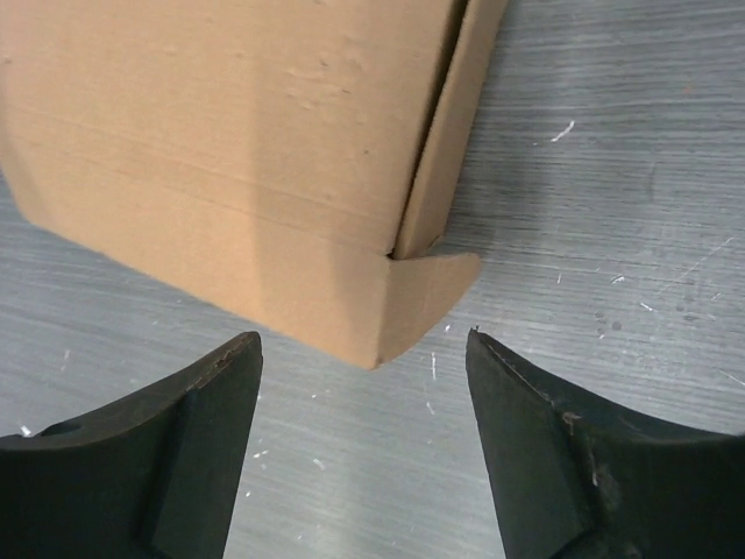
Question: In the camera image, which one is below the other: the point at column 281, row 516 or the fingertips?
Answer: The point at column 281, row 516.

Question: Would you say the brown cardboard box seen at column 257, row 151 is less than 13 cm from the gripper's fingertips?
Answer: Yes.

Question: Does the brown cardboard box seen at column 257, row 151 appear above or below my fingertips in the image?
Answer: Above.

